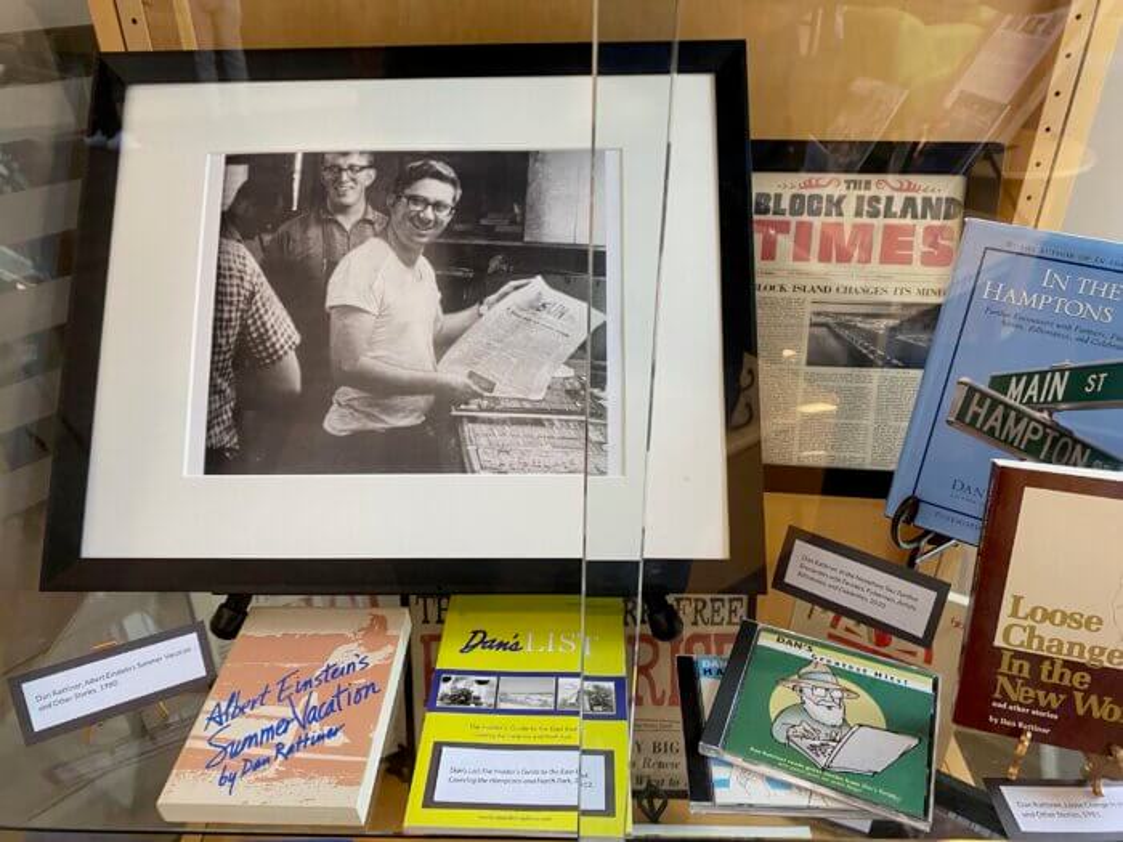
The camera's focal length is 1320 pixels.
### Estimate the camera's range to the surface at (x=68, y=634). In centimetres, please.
100.2cm

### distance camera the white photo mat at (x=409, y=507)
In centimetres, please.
99.5cm

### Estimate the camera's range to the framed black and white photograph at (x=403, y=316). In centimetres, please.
103.5cm

